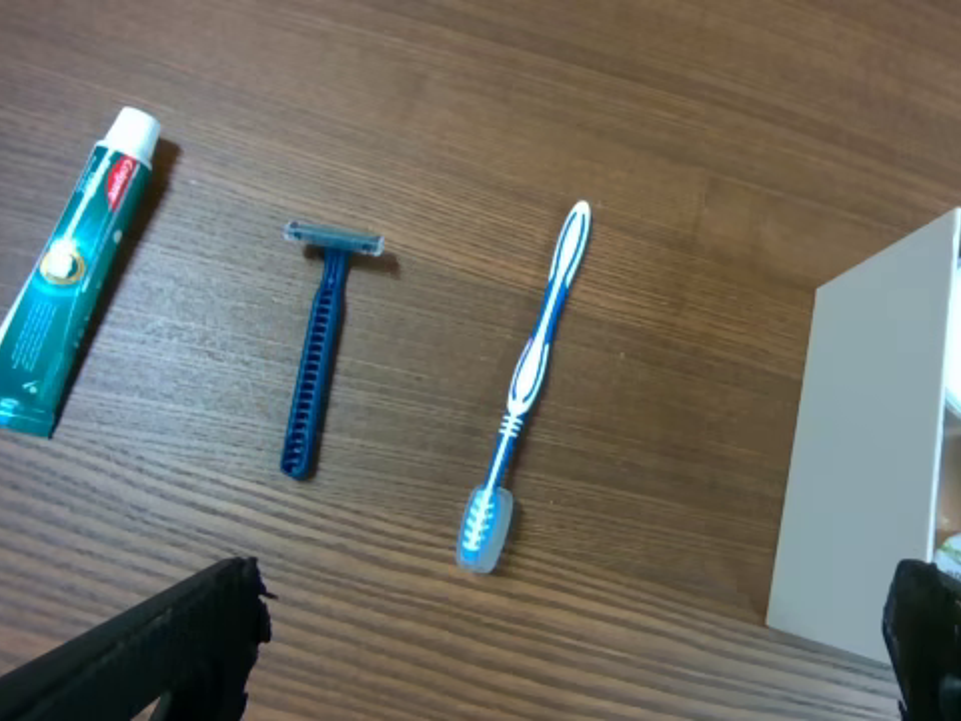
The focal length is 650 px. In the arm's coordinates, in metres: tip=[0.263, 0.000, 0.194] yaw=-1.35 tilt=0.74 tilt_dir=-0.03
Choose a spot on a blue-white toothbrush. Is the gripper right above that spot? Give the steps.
Blue-white toothbrush: pixel (485, 523)
Going straight down, the gripper lands at: (477, 551)
Offset right in the image ≈ 0.003 m
Offset up in the image ≈ 0.012 m
Image right, in the arm's axes = (cos(yaw), sin(yaw)) = (cos(-1.35), sin(-1.35)) = (0.219, -0.976)
Image up, in the arm's axes = (-sin(yaw), cos(yaw)) = (0.976, 0.219)
Move = offset right * image right + offset up * image up = 0.003 * (0.219, -0.976) + 0.012 * (0.976, 0.219) = (0.012, 0.000) m
Target = tip + move = (0.263, 0.000) + (0.012, 0.000) = (0.275, 0.000) m
Distance to move = sqrt(0.012^2 + 0.000^2) = 0.012 m
Lined up (within 0.02 m)? 0.012 < 0.02, so yes
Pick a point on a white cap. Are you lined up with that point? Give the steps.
White cap: pixel (133, 131)
Going straight down, the gripper lands at: (477, 551)
Offset right in the image ≈ -0.157 m
Offset up in the image ≈ 0.176 m
Image right, in the arm's axes = (cos(yaw), sin(yaw)) = (cos(-1.35), sin(-1.35)) = (0.219, -0.976)
Image up, in the arm's axes = (-sin(yaw), cos(yaw)) = (0.976, 0.219)
Move = offset right * image right + offset up * image up = -0.157 * (0.219, -0.976) + 0.176 * (0.976, 0.219) = (0.137, 0.192) m
Target = tip + move = (0.263, 0.000) + (0.137, 0.192) = (0.400, 0.192) m
Distance to move = sqrt(0.137^2 + 0.192^2) = 0.236 m
Lined up (within 0.02 m)? 0.236 >= 0.02, so no
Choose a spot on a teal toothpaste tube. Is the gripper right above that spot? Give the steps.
Teal toothpaste tube: pixel (13, 391)
Going straight down, the gripper lands at: (477, 551)
Offset right in the image ≈ -0.187 m
Offset up in the image ≈ 0.060 m
Image right, in the arm's axes = (cos(yaw), sin(yaw)) = (cos(-1.35), sin(-1.35)) = (0.219, -0.976)
Image up, in the arm's axes = (-sin(yaw), cos(yaw)) = (0.976, 0.219)
Move = offset right * image right + offset up * image up = -0.187 * (0.219, -0.976) + 0.060 * (0.976, 0.219) = (0.018, 0.196) m
Target = tip + move = (0.263, 0.000) + (0.018, 0.196) = (0.281, 0.196) m
Distance to move = sqrt(0.018^2 + 0.196^2) = 0.197 m
Lined up (within 0.02 m)? 0.197 >= 0.02, so no
